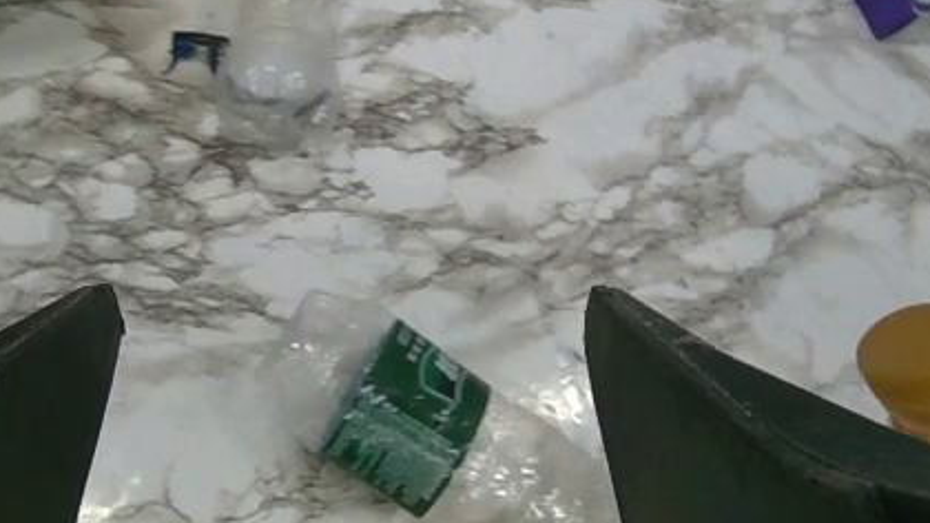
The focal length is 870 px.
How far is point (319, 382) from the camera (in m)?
0.373
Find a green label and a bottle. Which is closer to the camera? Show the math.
Green label: at (406, 424), depth ≈ 37.3 cm
Bottle: at (277, 80), depth ≈ 41.7 cm
Depths: 37.3 < 41.7
Closer: green label
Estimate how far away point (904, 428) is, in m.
0.301
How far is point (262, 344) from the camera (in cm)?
42.5
